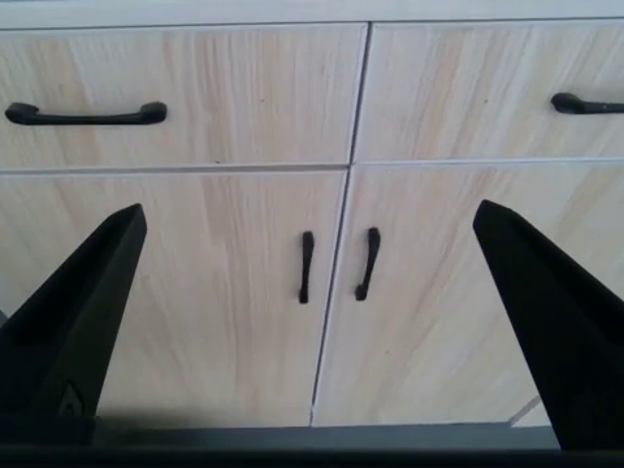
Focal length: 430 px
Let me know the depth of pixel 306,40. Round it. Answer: Pixel 306,40 sits about 32 cm away.
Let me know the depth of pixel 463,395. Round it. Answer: Pixel 463,395 sits about 98 cm away.
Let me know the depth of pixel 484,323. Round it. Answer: Pixel 484,323 sits about 71 cm away.
